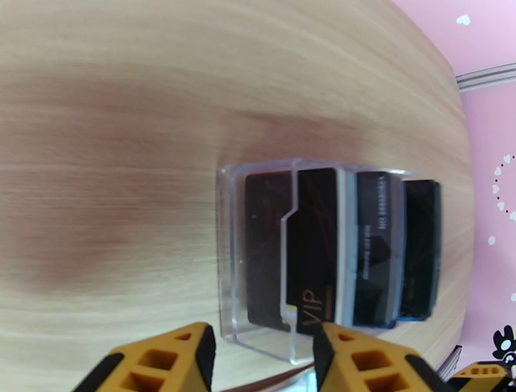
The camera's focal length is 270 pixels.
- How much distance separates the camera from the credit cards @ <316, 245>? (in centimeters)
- 12.6 cm
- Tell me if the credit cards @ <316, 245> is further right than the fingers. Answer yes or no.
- yes
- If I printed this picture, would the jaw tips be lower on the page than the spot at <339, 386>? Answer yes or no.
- no
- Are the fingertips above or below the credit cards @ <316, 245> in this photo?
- below
